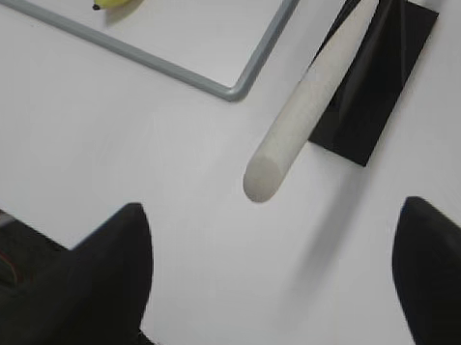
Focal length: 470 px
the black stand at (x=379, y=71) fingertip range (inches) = 11.4
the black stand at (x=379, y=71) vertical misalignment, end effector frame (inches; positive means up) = -1.4
